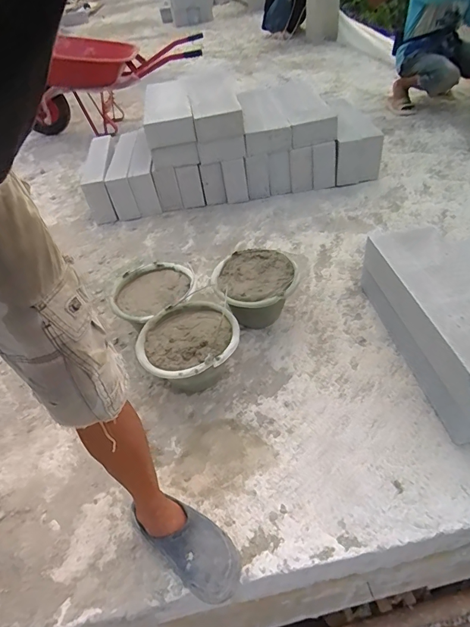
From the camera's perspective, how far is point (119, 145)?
204.9 cm

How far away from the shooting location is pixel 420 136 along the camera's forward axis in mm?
2103

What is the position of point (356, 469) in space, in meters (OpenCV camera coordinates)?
(0.275, 0.352, 0.903)

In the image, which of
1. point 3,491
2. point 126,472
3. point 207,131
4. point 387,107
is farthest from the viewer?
point 387,107

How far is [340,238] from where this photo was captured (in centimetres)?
151.0

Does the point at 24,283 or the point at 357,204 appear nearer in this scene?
the point at 24,283

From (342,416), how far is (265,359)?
0.272 metres

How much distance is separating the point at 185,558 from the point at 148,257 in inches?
42.51

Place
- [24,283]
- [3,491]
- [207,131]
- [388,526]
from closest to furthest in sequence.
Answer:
[24,283], [388,526], [3,491], [207,131]

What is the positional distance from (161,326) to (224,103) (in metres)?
1.060

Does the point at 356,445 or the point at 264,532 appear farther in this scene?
the point at 356,445

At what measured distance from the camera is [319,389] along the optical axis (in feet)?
3.443

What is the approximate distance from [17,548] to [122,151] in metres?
1.796

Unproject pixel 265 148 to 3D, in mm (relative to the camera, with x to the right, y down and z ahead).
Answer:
(128, -704, 1703)

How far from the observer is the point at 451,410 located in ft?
3.002

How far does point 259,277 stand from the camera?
3.855 ft

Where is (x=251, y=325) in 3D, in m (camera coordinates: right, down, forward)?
(0.051, 0.038, 1.242)

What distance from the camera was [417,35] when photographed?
2105 mm

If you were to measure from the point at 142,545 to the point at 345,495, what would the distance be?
0.444 meters

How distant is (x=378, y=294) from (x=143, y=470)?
32.09 inches

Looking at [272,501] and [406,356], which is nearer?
[272,501]

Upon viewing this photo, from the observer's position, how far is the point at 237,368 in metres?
1.143

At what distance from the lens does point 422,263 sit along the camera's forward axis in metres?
1.070
